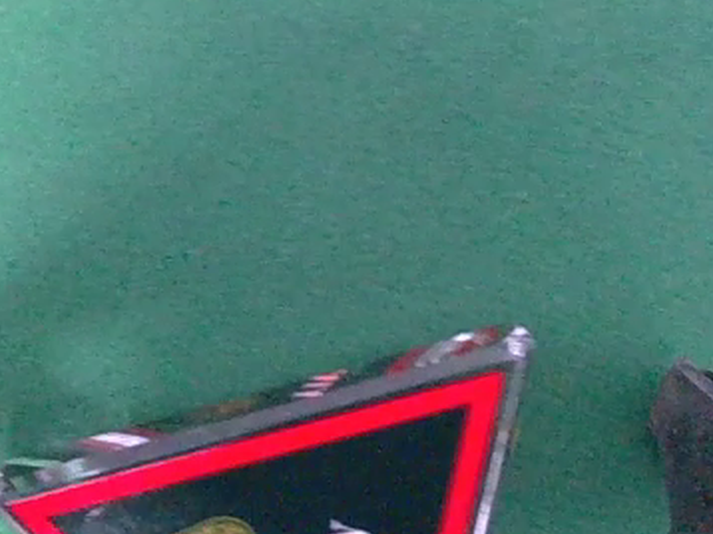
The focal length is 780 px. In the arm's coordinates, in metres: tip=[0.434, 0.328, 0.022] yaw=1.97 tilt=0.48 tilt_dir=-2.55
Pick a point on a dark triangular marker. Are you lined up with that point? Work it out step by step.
Dark triangular marker: pixel (303, 519)
Where the gripper would land: (290, 420)
Offset right in the picture ≈ 0.001 m
Offset up in the picture ≈ -0.010 m
Picture right, in the arm's axes = (cos(yaw), sin(yaw)) = (cos(1.97), sin(1.97)) = (-0.389, 0.921)
Picture up, in the arm's axes = (-sin(yaw), cos(yaw)) = (-0.921, -0.389)
Move = offset right × picture right + offset up × picture up = 0.001 × (-0.389, 0.921) + (-0.010) × (-0.921, -0.389) = (0.009, 0.005) m
New position = tip + move = (0.434, 0.328) + (0.009, 0.005) = (0.443, 0.333) m
Length of the move = √(0.009² + 0.005²) = 0.010 m
Lined up (within 0.02 m)? 0.010 < 0.02, so yes
